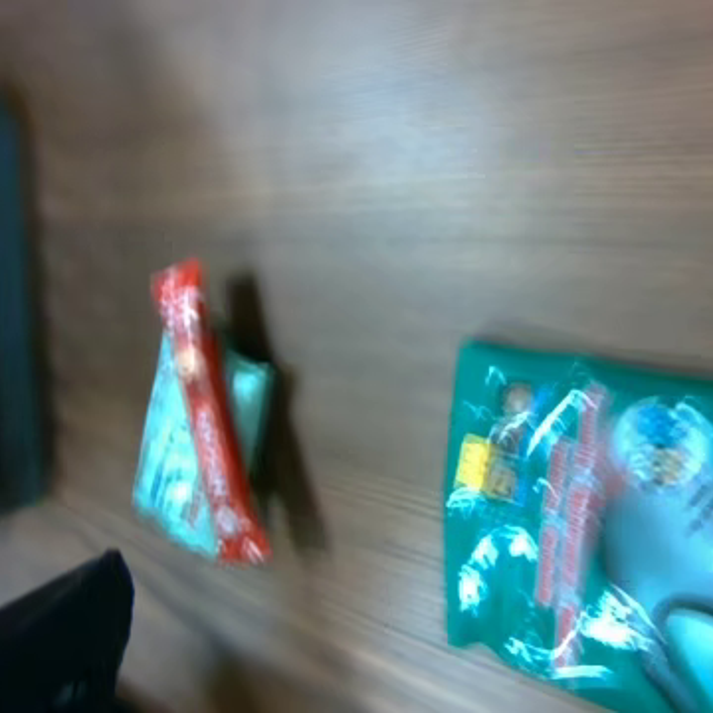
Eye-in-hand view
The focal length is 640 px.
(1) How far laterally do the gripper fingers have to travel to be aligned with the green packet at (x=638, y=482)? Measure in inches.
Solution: 2.7 to the right
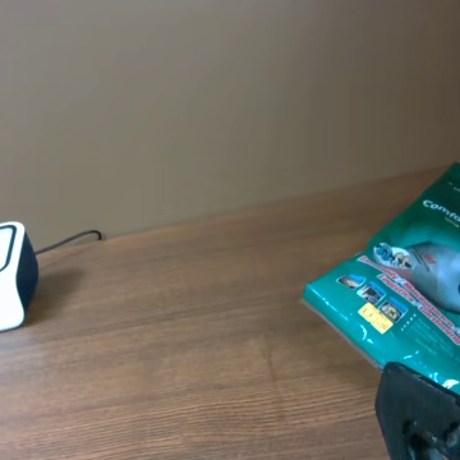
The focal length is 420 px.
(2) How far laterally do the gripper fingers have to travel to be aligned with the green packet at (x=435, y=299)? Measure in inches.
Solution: 7.7 to the right
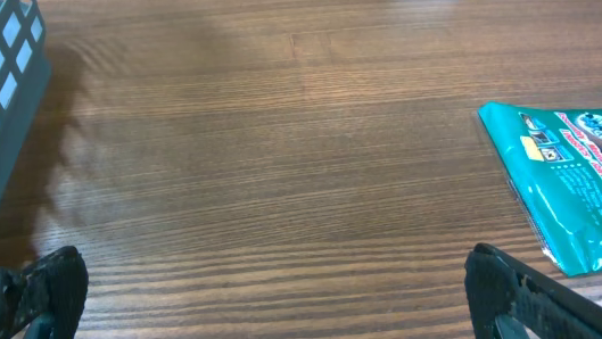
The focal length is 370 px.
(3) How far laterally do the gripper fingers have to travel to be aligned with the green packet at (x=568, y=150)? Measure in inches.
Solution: 8.6 to the right
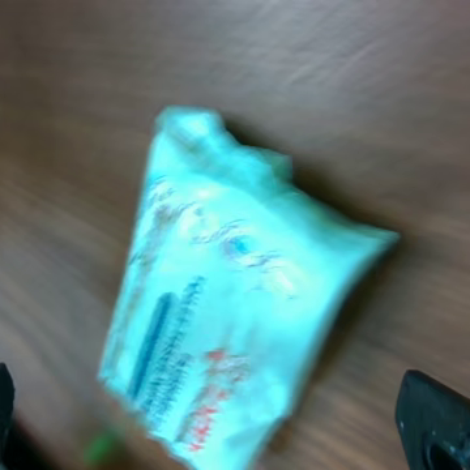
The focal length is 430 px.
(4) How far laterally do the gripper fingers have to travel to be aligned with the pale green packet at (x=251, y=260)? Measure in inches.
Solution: 0.5 to the right
